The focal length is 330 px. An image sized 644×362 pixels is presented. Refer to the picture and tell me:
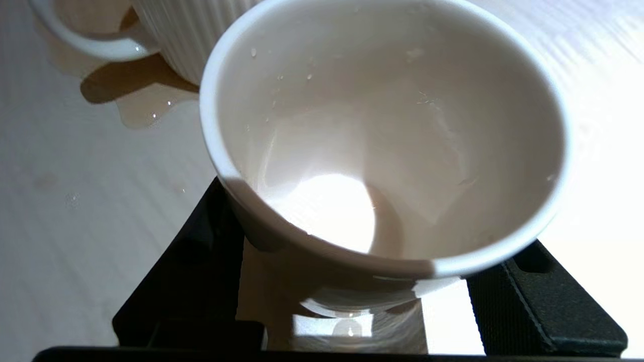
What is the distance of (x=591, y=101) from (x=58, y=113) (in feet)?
1.084

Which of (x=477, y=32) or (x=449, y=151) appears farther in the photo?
(x=449, y=151)

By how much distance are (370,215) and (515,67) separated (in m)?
0.092

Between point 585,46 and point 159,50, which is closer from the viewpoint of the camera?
point 159,50

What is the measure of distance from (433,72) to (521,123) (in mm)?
39

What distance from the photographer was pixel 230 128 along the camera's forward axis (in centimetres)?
9.6

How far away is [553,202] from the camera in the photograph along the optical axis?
77 millimetres

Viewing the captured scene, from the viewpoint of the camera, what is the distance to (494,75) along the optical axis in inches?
4.31

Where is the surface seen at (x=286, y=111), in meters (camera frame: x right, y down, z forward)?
(-0.014, -0.031, 0.136)

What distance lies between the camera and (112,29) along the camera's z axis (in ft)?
0.705

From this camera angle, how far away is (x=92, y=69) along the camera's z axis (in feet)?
0.645

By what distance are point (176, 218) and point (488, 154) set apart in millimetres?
143

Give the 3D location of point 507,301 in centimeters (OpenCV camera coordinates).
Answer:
(5.1, 3.1, 8.9)

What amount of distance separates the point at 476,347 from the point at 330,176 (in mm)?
103

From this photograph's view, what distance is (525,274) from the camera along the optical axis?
8.9 centimetres

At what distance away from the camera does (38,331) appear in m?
0.143

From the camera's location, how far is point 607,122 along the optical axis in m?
0.209

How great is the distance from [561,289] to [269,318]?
0.107 metres

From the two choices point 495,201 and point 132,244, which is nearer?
point 495,201

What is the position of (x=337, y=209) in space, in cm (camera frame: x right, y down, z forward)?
(0.8, 1.2, 16.9)

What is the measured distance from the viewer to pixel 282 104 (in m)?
0.131

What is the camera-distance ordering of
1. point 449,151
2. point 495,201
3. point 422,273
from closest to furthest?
point 422,273 < point 495,201 < point 449,151

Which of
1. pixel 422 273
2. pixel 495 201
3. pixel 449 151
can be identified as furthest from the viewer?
pixel 449 151
